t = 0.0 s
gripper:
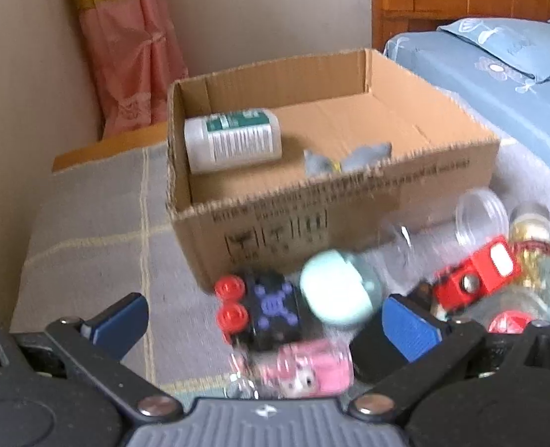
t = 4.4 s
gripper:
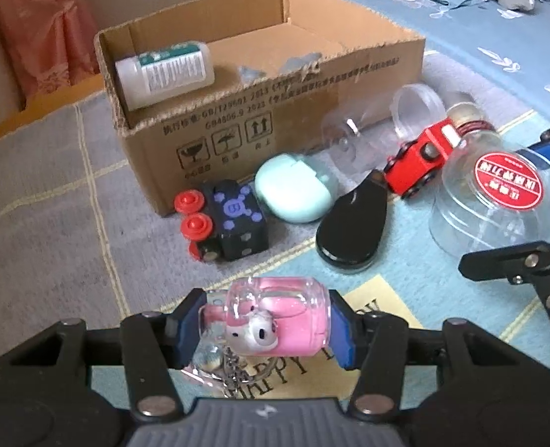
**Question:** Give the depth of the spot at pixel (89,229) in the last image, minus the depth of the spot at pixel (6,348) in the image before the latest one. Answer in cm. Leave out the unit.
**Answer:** 18.3

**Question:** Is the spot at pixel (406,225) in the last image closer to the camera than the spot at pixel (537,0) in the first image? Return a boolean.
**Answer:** True

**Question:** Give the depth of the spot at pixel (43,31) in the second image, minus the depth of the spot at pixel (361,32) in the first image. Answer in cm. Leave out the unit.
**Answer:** -55.4

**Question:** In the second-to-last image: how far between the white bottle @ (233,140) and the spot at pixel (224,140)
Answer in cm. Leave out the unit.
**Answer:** 0.8

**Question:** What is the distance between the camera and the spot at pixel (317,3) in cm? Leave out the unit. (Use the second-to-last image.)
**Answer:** 111.3

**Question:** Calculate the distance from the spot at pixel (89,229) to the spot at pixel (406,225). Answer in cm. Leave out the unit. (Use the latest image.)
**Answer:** 22.8

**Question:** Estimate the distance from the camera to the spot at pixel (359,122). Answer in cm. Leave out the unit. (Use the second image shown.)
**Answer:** 28.7

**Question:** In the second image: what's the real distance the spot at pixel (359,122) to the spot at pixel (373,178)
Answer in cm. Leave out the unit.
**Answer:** 6.1

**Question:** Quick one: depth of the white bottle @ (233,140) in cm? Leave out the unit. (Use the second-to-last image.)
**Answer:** 30.6

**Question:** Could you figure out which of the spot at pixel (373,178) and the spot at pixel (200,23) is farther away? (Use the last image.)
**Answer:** spot at pixel (200,23)

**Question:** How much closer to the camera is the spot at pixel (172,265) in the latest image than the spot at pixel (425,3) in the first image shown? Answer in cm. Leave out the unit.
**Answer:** 76.7

